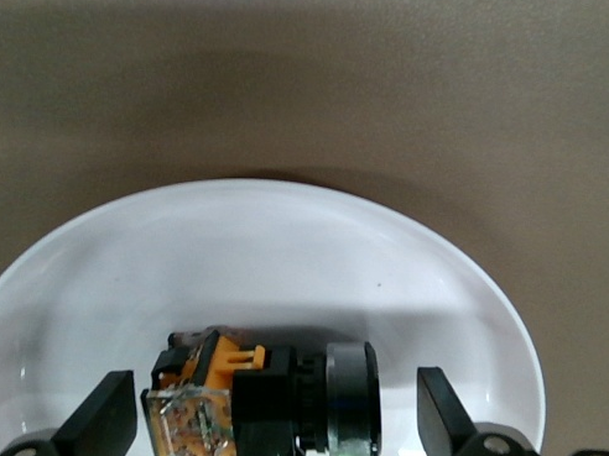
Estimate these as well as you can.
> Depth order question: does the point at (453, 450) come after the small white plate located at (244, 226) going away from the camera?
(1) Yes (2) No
(2)
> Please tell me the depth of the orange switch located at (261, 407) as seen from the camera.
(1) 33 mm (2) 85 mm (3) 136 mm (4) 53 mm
(3)
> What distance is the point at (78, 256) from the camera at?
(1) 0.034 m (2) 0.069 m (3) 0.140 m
(3)
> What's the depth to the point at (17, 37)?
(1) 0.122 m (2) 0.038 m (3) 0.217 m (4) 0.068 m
(1)
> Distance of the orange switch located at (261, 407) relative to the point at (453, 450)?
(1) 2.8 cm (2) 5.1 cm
(2)
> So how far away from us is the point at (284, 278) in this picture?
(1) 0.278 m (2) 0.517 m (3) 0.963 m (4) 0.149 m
(4)
